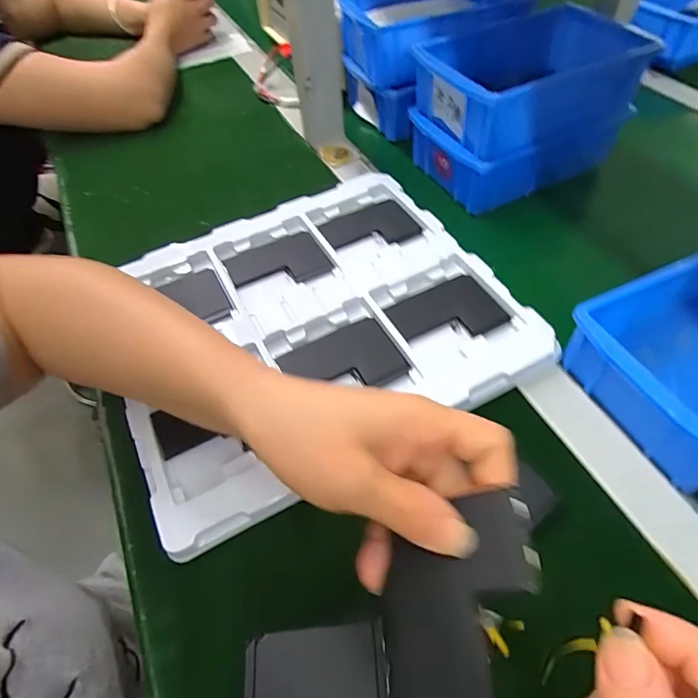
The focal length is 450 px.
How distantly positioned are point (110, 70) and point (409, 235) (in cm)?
45.6

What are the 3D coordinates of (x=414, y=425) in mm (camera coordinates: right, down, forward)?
(28, 32, 191)

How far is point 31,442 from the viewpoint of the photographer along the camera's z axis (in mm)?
1055

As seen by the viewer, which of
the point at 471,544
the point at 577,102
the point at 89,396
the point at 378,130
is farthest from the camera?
the point at 89,396

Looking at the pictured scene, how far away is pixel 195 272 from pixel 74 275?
16.3cm

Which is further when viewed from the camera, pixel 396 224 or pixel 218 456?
pixel 396 224

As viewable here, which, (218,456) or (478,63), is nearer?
(218,456)

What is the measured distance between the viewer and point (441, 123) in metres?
0.458

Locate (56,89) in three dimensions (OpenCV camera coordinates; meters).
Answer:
(-0.377, -0.334, 0.582)

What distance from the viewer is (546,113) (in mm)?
411

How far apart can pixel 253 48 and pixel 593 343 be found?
79.6cm

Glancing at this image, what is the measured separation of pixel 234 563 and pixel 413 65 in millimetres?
488

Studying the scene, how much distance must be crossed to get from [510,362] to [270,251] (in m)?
0.247

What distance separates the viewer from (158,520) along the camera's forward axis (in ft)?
0.940

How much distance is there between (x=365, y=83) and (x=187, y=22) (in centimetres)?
40.1

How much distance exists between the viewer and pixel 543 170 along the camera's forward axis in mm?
466

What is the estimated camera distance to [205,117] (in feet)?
2.061

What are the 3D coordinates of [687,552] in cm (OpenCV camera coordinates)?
(20.9, 12.6, 27.9)

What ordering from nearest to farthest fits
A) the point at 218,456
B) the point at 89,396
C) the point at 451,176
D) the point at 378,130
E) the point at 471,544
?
1. the point at 471,544
2. the point at 218,456
3. the point at 451,176
4. the point at 378,130
5. the point at 89,396

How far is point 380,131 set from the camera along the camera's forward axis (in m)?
0.593

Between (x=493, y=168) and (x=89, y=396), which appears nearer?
(x=493, y=168)

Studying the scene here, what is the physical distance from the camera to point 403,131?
56.5cm

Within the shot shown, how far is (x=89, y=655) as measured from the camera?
0.776ft
